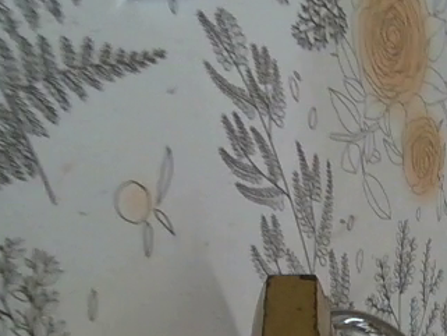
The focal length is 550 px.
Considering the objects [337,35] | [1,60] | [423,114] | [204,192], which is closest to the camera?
[1,60]

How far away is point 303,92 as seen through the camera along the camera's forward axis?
14.3 cm

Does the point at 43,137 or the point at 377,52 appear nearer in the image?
the point at 43,137

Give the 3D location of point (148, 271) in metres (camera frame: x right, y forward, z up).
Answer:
(-0.015, 0.113, -0.021)

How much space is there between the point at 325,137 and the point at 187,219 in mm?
51

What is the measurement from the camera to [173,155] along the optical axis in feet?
0.383

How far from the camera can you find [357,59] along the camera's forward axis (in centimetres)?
15.8

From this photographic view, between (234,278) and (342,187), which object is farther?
(342,187)

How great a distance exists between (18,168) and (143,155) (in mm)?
25

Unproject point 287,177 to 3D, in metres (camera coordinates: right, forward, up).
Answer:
(0.017, 0.140, -0.003)

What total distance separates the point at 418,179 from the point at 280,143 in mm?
70

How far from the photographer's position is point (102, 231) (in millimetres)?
106

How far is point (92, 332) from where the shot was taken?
0.105 meters

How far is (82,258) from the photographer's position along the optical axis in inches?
4.07

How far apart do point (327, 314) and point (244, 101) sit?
56 mm

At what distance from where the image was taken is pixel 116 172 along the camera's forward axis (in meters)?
0.108

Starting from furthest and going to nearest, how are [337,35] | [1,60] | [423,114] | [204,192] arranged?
[423,114] > [337,35] > [204,192] > [1,60]

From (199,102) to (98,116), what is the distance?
0.96 inches

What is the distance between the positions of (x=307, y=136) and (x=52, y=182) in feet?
0.229

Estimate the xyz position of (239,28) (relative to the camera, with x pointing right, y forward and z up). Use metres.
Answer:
(0.004, 0.128, 0.031)

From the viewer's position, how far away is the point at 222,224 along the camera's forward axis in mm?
126

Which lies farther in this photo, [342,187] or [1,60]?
[342,187]

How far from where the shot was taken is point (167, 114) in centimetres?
11.5
